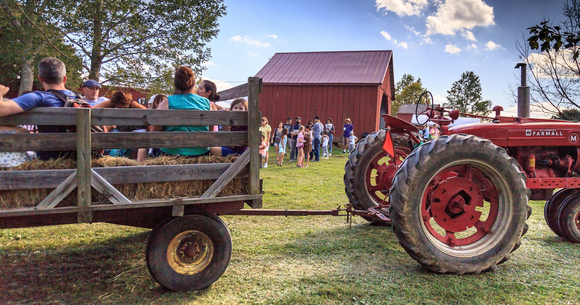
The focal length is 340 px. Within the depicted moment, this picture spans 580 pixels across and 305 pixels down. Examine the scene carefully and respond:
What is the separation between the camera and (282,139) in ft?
40.8

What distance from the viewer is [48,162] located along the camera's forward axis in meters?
2.60

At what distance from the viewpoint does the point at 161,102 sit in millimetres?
3244

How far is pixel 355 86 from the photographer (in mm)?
20016

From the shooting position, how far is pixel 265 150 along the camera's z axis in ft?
35.1

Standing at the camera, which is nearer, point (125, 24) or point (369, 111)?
point (125, 24)

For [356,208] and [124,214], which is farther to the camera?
[356,208]

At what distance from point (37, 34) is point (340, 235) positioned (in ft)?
25.0

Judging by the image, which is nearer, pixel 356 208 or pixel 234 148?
pixel 234 148

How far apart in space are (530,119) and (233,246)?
4.20 metres

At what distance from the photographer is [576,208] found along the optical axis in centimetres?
426

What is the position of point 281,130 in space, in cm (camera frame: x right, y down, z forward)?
(-33, -83, 1315)

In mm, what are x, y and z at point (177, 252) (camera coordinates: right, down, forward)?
(-967, 863, 2939)

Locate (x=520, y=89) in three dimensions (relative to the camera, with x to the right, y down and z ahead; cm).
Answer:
(336, -92, 499)

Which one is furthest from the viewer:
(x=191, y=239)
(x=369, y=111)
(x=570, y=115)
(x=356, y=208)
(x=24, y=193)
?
(x=369, y=111)

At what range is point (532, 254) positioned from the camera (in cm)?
394

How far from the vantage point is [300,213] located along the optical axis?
13.0 ft

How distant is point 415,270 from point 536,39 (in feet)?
8.95

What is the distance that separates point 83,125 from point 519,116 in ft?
18.5

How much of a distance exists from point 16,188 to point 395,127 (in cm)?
392

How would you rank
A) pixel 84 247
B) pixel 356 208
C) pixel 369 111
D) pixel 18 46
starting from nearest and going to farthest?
pixel 84 247
pixel 356 208
pixel 18 46
pixel 369 111

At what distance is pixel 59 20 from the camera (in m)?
7.37

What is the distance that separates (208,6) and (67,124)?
297 inches
